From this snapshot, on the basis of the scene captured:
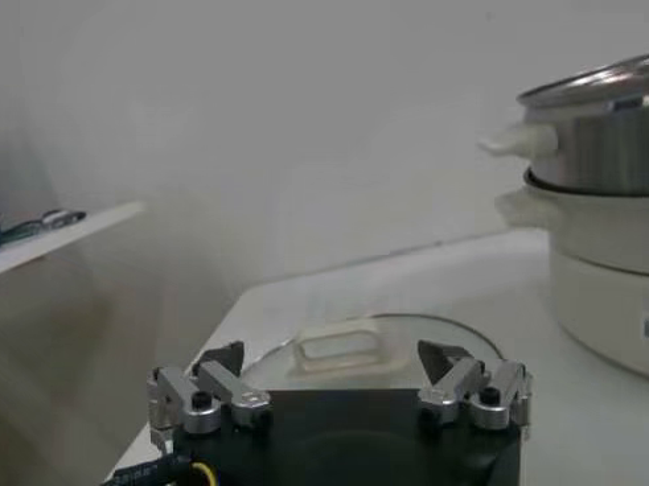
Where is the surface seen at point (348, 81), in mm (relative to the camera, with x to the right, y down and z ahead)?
(37, -253, 683)

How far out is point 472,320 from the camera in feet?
1.576

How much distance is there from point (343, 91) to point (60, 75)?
497 millimetres

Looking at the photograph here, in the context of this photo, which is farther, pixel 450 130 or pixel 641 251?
pixel 450 130

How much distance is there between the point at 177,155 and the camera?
0.752 meters

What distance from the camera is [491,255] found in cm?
63.5

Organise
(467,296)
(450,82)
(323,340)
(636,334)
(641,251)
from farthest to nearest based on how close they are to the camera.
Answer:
(450,82) > (467,296) > (323,340) > (636,334) > (641,251)

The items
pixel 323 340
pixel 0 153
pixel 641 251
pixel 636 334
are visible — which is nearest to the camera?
pixel 641 251

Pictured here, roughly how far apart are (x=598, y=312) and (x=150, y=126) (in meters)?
0.703

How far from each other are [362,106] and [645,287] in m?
0.489

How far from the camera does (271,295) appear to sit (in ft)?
2.362

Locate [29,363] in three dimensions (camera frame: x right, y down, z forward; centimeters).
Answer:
(-65.2, 26.7, 92.7)

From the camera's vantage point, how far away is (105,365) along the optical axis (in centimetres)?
89.9

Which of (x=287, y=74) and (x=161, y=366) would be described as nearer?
(x=287, y=74)

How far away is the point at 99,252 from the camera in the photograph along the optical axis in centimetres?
82.6

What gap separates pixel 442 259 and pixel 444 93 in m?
0.254

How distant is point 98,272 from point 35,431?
0.469 meters

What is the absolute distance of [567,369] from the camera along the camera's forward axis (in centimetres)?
36.6

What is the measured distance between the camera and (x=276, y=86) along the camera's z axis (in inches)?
27.52

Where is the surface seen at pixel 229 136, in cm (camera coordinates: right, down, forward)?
(-16.2, -18.0, 73.2)

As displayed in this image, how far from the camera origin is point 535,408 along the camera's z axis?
33.3 centimetres

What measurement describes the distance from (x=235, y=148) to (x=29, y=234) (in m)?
0.334

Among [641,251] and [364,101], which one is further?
[364,101]
